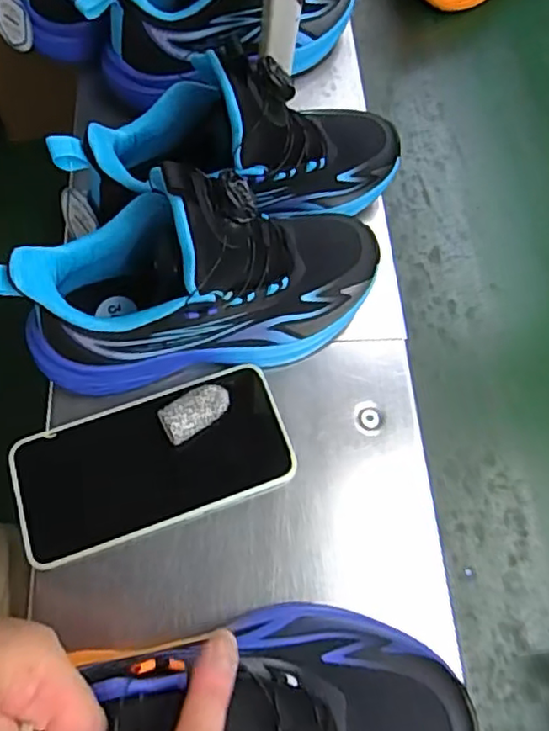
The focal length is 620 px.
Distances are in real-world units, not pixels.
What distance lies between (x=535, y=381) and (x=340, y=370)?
14.3 centimetres

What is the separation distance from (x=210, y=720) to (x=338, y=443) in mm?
192

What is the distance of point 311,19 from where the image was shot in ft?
1.542

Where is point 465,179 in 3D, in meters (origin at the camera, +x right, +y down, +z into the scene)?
(0.157, -0.154, 0.503)

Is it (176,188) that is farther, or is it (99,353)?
(99,353)

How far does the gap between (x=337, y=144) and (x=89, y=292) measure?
0.633 ft

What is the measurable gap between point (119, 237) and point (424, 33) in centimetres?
40.3

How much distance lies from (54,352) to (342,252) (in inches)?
7.32

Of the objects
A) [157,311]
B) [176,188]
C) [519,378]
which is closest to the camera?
[176,188]

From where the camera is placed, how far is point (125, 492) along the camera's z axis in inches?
14.70

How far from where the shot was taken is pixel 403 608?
0.378m

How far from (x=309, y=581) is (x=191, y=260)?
200 mm

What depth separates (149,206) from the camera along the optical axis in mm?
336

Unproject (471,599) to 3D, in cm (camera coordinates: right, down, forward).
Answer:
(11.8, 13.8, 40.3)

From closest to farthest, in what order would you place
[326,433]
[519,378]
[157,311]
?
1. [157,311]
2. [326,433]
3. [519,378]

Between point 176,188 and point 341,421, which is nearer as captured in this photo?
point 176,188

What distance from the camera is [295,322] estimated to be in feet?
1.264

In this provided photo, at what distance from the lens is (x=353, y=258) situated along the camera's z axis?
15.41 inches

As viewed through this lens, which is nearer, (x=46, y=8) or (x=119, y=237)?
(x=119, y=237)

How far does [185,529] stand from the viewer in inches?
15.14

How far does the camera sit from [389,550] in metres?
0.389

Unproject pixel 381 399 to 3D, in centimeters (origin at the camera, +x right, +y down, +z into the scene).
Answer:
(7.0, 2.0, 41.8)

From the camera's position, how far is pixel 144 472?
37.8 cm
